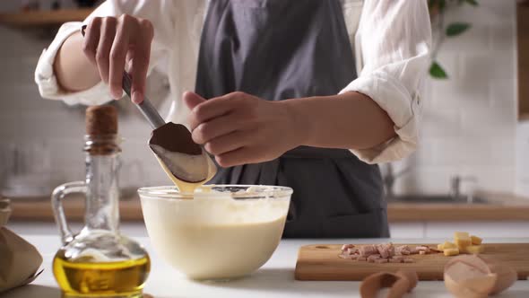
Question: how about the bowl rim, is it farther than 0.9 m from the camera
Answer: Yes

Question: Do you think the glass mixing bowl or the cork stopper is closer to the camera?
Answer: cork stopper

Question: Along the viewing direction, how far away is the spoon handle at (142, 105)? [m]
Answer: 1.41

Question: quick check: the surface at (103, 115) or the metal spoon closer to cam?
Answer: surface at (103, 115)

